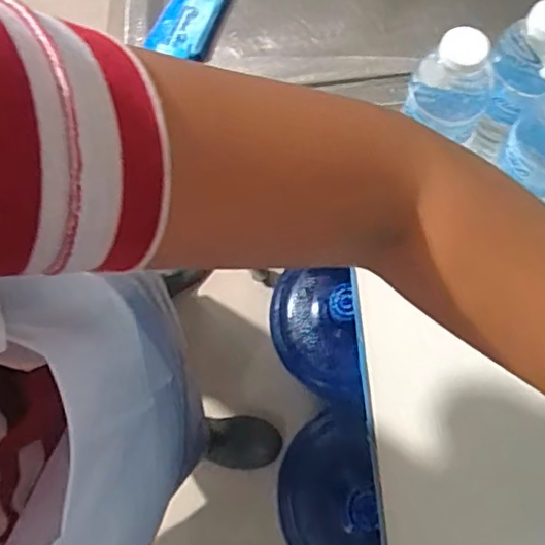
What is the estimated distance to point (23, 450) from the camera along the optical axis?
0.255 metres

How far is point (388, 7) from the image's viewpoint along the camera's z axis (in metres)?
0.578

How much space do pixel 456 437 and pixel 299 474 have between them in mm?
520

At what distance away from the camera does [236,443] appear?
1321 millimetres

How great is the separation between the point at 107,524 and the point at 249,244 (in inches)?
7.54

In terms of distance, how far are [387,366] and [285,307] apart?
1.689 ft

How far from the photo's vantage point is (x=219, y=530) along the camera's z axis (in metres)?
1.756

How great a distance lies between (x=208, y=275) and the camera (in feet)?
4.604

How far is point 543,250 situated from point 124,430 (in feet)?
0.802

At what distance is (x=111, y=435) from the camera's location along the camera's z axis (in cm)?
33.5

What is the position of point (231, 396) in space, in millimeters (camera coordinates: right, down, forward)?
(-80, 246, 1356)

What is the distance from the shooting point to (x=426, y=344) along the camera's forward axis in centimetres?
51.4

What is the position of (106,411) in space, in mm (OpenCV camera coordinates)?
(-80, 64, 322)

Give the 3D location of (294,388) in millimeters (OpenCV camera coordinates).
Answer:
(52, 223, 1294)

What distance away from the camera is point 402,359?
1.701 feet

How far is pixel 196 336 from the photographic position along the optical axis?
140.8 centimetres
